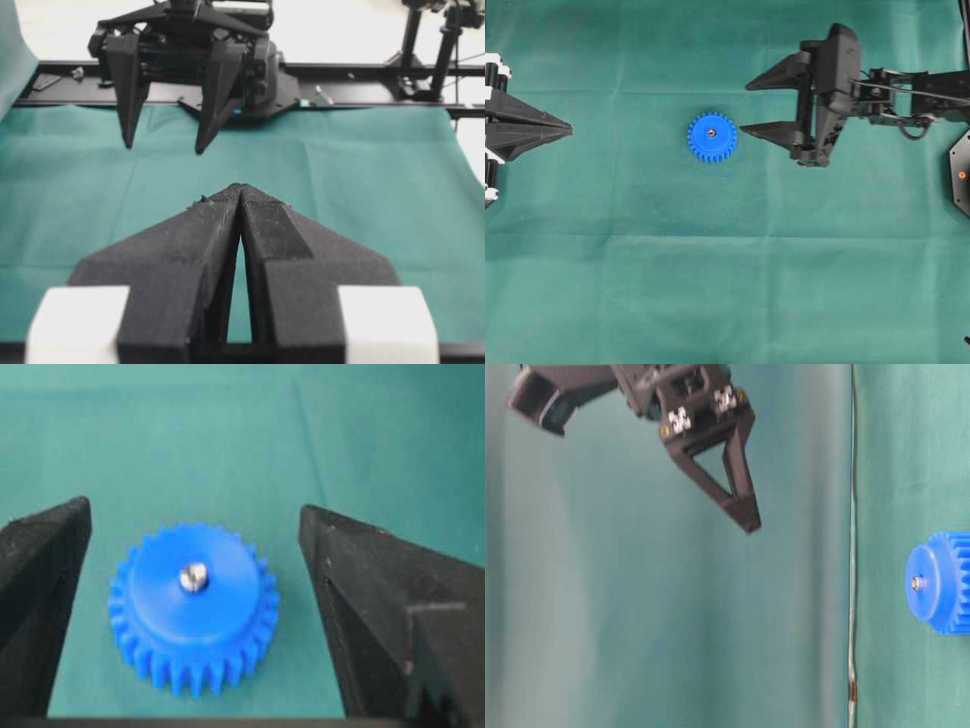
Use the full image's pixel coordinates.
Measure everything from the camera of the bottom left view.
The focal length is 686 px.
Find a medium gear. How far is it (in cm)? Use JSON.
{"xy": [193, 608], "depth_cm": 29.9}
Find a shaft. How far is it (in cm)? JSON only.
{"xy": [194, 576], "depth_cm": 30.6}
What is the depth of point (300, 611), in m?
0.348
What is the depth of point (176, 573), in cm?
30.9
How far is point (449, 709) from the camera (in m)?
0.089
